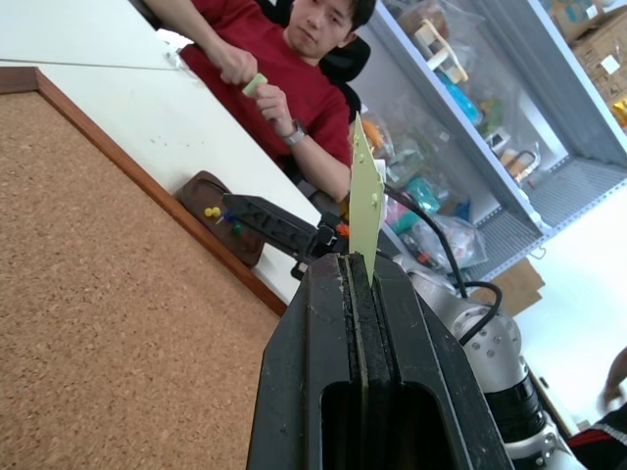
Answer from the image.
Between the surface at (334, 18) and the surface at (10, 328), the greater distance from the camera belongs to the surface at (334, 18).
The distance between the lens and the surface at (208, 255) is 28.0 centimetres.
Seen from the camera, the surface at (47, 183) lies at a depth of 19.5 centimetres.
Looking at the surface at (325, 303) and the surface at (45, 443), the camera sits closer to the surface at (325, 303).
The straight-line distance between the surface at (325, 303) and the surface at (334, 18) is 98.3 centimetres.
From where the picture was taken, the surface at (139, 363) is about 17.4 centimetres away.
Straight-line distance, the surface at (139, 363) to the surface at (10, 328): 5.4 centimetres.
